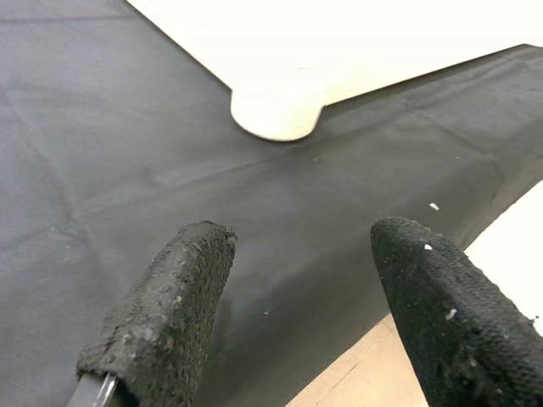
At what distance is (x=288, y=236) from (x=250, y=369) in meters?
0.07

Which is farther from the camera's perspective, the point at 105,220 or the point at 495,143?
the point at 495,143

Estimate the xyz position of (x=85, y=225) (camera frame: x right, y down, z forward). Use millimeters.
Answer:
(-91, 10, 162)

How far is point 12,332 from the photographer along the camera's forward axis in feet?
0.41

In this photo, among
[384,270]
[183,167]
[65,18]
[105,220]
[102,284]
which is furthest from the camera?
[65,18]

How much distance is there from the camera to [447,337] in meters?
0.06

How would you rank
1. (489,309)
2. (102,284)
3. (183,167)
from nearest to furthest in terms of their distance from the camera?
(489,309) < (102,284) < (183,167)

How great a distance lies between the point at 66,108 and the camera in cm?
22.1

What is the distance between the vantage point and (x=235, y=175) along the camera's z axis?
212mm

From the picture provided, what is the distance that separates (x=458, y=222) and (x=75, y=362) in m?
0.26

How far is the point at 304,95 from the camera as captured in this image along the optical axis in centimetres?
22.9

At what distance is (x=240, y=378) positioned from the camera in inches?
5.86

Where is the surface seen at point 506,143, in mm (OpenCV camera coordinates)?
(219, -59, 328)

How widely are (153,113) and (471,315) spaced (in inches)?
9.06

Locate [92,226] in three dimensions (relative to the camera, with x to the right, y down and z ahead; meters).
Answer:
(-0.087, 0.010, 0.162)

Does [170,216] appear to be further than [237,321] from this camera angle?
Yes

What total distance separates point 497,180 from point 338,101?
0.16 m

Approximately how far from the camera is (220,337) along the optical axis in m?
0.14

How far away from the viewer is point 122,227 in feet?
0.55

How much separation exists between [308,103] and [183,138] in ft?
0.28

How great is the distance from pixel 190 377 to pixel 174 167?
155 millimetres

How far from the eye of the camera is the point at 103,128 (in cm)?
21.6

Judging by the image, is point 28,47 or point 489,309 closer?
point 489,309
